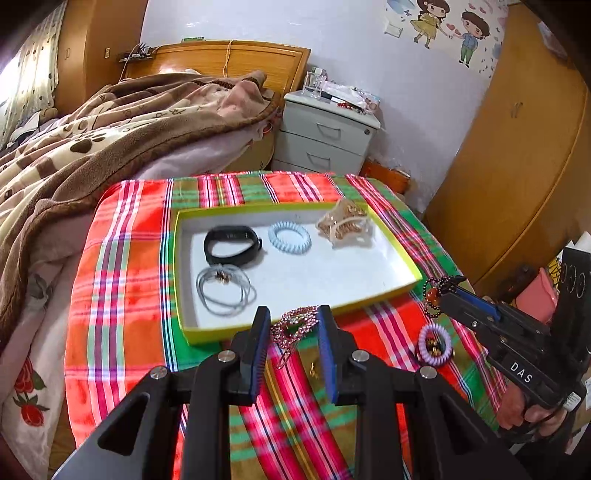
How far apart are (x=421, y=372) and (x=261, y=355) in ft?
0.20

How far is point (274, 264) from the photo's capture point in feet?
0.84

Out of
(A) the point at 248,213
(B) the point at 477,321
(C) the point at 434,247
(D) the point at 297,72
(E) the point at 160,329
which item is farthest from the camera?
(D) the point at 297,72

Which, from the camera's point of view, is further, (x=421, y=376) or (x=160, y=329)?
(x=160, y=329)

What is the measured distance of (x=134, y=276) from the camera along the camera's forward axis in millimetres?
201

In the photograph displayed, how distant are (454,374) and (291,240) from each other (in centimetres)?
27.9

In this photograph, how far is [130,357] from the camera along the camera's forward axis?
14.7 cm

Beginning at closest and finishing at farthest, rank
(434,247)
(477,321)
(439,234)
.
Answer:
(477,321), (434,247), (439,234)

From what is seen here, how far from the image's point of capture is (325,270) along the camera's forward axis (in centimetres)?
26.9

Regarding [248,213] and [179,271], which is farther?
[248,213]

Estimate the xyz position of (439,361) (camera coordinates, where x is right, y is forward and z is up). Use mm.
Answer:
(170, 199, -124)

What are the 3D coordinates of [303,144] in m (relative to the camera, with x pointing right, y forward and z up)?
(0.049, 0.874, 0.460)

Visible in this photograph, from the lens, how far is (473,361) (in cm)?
21.6

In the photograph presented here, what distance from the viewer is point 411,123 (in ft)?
3.41

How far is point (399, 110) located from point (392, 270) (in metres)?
1.22

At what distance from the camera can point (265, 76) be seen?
31.71 inches

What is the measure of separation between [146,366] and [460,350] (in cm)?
36.5

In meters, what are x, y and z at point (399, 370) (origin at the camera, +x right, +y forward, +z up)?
(0.041, 0.071, -0.044)

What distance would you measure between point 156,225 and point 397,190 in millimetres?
1216

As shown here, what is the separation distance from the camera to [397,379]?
67 millimetres

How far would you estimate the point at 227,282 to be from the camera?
226mm

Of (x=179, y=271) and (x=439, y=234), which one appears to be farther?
(x=439, y=234)

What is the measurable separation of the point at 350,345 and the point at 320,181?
368 mm
